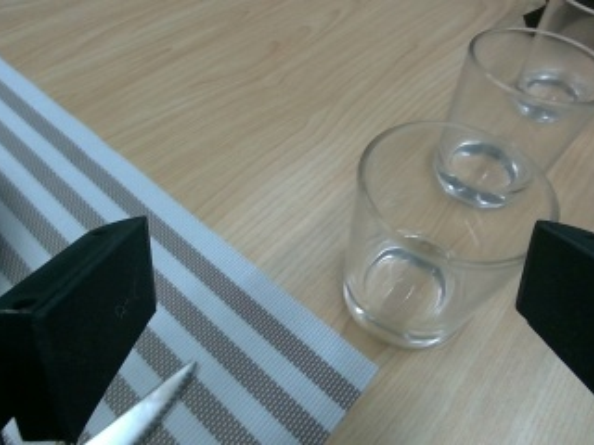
how about point (117,290), is it farther than 40 millimeters from the camera
=> Yes
Is point (149,56) nearer the camera than point (446,308) is?
=> No
Going by depth from the camera, is point (73,227) the nearer one relative to point (487,251)?
=> No
